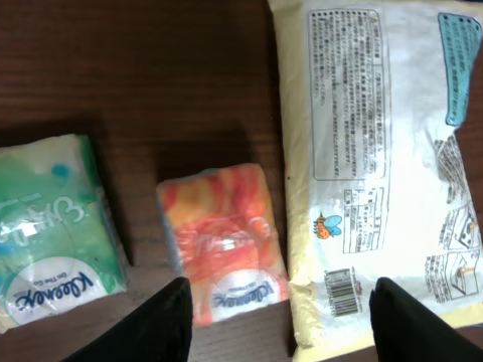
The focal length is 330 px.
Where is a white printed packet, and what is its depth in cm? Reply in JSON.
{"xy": [378, 55], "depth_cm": 15.2}
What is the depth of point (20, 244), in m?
0.130
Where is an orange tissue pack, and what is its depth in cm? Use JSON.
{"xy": [214, 202], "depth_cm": 15.3}
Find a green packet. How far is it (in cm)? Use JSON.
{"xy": [33, 219], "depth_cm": 13.1}
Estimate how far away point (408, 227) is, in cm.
17.5
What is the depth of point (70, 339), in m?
0.166
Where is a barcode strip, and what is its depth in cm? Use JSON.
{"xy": [338, 280], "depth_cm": 18.3}
